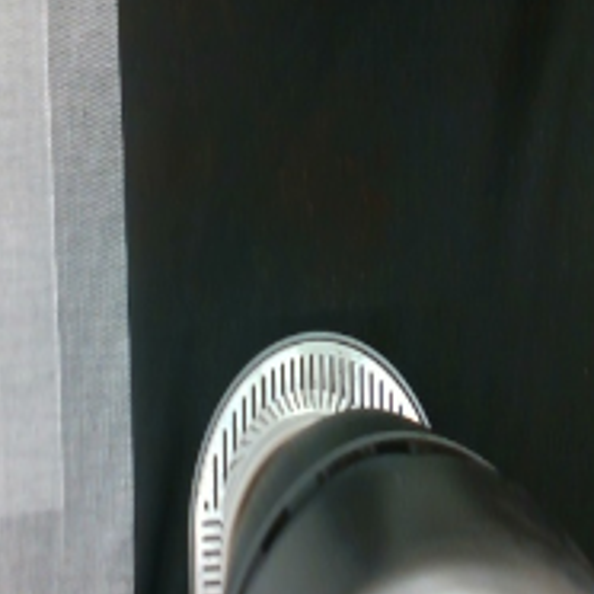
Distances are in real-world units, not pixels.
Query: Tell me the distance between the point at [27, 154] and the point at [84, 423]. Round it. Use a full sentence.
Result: Going straight from the point at [27, 154] to the point at [84, 423] covers 11 centimeters.
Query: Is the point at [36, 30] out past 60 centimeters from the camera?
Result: no
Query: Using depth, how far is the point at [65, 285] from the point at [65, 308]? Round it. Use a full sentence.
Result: The distance from the point at [65, 285] to the point at [65, 308] is 1 centimeter.
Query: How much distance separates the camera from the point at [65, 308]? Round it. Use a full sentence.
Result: The z-distance from the camera to the point at [65, 308] is 47 centimeters.
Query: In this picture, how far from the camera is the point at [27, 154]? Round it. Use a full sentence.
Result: The point at [27, 154] has a depth from the camera of 47 centimeters.
